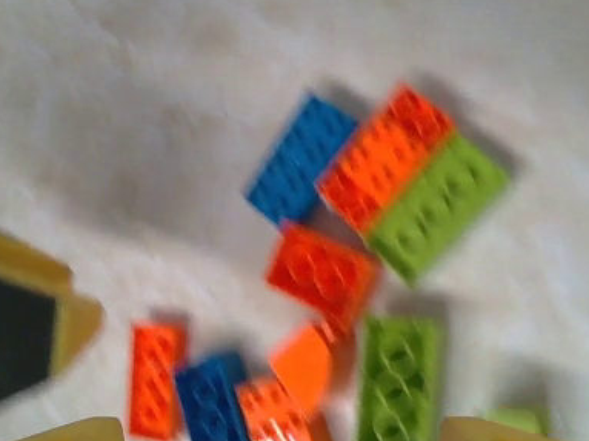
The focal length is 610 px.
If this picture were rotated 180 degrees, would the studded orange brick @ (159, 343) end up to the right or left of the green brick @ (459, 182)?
Right
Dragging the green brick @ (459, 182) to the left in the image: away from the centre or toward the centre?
Toward the centre
